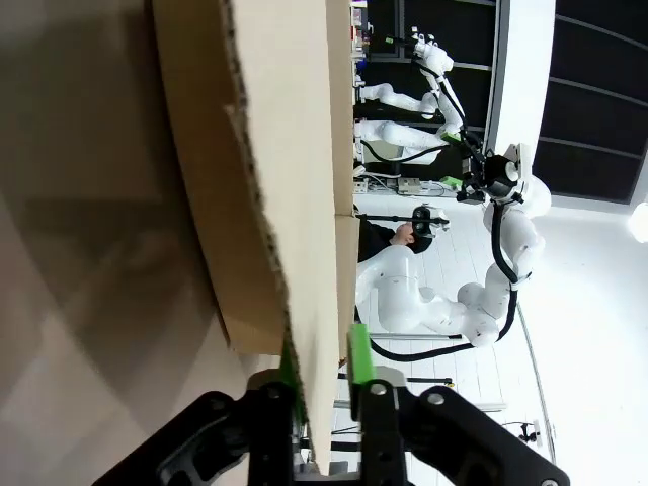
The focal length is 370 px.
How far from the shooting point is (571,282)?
3.600 meters

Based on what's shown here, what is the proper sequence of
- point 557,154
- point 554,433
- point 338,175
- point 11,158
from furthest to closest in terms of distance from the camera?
point 557,154, point 554,433, point 338,175, point 11,158

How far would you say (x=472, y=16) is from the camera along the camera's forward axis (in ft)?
11.289

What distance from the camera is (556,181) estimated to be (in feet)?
14.923

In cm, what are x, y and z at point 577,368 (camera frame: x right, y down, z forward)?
(245.6, 115.4, 280.9)

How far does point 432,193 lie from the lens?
508.4 centimetres

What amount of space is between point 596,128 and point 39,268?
5652 mm

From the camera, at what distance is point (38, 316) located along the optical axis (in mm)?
108

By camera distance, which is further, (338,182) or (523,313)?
(523,313)

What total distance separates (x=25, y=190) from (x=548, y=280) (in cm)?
451.1

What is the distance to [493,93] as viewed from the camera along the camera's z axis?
12.936 feet

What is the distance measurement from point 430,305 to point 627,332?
3.719 m

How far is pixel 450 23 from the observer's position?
140.52 inches

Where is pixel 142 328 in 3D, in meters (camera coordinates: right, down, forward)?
(-0.100, 0.044, 0.182)

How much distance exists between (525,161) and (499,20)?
12.903 feet

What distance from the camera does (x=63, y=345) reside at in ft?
0.395

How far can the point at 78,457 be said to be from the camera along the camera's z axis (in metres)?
0.118

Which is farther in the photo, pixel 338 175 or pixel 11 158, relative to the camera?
pixel 338 175

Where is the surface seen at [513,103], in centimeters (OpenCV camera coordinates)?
(237.8, -181.0, 390.8)

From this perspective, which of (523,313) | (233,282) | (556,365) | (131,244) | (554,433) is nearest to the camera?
(131,244)

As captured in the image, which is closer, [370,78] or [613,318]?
[613,318]

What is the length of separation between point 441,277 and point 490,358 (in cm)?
125.8

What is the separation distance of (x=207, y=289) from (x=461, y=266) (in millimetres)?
4330
